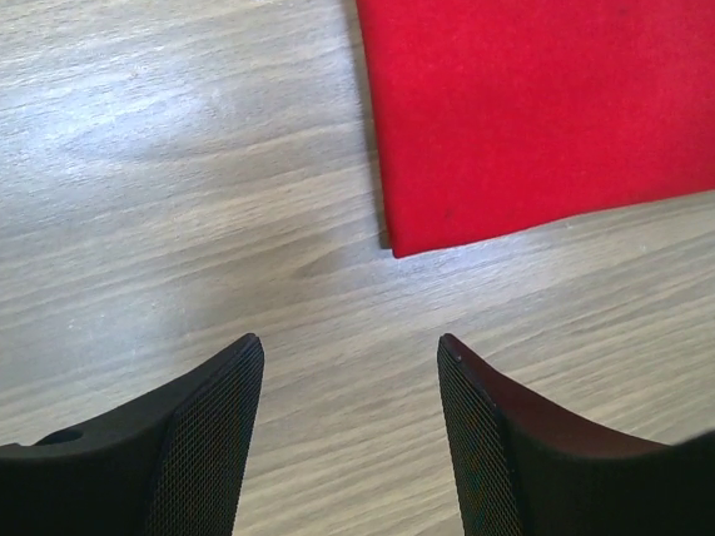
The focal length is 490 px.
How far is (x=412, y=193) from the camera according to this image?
20.0 centimetres

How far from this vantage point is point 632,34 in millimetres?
205

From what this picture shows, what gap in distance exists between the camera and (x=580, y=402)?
0.255 metres

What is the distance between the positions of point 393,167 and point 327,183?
27mm

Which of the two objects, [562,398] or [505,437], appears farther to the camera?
[562,398]

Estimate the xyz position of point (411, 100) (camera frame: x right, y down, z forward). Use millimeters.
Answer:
(21, -64, 190)

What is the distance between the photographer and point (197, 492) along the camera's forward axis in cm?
9.1

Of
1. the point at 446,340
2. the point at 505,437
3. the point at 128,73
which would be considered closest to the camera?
the point at 505,437

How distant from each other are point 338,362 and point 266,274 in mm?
52

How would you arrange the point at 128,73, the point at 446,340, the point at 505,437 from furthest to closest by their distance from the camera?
1. the point at 128,73
2. the point at 446,340
3. the point at 505,437

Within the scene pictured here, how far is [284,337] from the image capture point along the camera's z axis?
210mm

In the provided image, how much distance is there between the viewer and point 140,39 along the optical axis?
0.173 metres

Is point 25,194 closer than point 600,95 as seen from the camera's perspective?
Yes

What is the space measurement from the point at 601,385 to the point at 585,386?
1.0cm

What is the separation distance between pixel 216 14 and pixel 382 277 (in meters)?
0.118

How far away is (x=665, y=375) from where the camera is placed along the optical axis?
0.263 m

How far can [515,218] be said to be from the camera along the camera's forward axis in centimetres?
21.3

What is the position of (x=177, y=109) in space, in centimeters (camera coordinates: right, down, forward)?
(-6.6, -5.8, 18.1)

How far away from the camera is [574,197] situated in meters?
0.216

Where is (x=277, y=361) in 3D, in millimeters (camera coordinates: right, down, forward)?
(-35, 40, 212)

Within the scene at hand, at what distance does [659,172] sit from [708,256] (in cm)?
6.4

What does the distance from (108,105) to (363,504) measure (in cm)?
20.8
